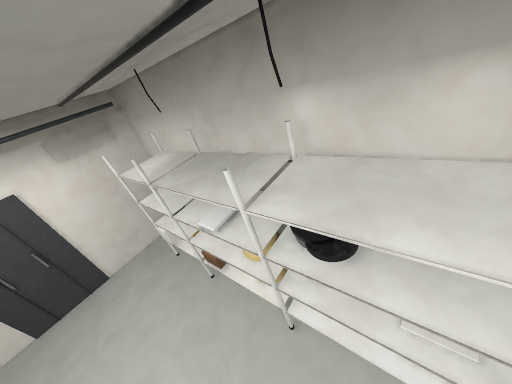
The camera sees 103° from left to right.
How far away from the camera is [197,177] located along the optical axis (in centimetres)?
226.3

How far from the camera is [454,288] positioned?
121.0 cm

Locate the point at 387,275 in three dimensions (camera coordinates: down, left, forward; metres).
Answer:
(0.569, -0.896, 1.378)

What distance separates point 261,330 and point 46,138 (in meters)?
4.50

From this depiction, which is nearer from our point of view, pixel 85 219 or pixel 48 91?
pixel 48 91

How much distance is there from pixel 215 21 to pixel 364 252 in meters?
2.12

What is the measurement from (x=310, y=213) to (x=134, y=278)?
14.082 feet

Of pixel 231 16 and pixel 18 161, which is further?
pixel 18 161

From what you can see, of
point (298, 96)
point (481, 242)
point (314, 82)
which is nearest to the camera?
point (481, 242)

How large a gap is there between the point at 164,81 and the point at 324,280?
3.09 metres

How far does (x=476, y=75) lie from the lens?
3.772 feet

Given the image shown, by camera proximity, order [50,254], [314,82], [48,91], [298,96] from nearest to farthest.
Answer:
[314,82] → [298,96] → [48,91] → [50,254]

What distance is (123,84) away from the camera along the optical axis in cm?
348.5

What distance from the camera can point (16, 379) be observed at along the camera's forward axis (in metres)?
3.07

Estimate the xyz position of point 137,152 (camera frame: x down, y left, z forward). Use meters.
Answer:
(-0.862, 2.586, 4.414)

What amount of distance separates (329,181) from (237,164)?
1.08 metres

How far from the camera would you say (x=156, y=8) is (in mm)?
939

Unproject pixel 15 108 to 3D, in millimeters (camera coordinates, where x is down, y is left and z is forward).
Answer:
(-971, 2798, 2353)

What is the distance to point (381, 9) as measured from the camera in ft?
3.98

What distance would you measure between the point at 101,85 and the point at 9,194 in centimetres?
222.3

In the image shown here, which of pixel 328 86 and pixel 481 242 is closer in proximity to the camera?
pixel 481 242

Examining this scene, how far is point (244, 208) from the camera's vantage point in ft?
4.95

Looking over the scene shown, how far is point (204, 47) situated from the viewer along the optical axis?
2094 millimetres
